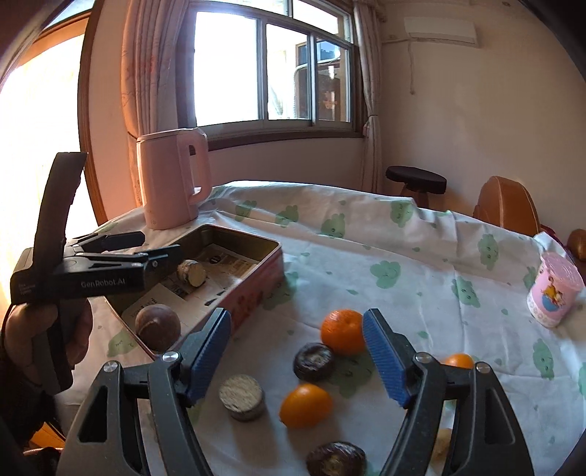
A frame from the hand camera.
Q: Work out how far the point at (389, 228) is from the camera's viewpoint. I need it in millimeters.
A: 356 millimeters
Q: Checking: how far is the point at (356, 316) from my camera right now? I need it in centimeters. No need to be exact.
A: 19 centimeters
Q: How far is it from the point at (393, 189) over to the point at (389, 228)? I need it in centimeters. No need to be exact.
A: 211 centimeters
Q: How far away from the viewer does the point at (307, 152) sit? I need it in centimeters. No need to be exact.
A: 165 centimeters
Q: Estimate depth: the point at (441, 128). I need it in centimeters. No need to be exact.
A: 167 centimeters
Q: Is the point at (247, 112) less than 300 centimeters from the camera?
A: yes
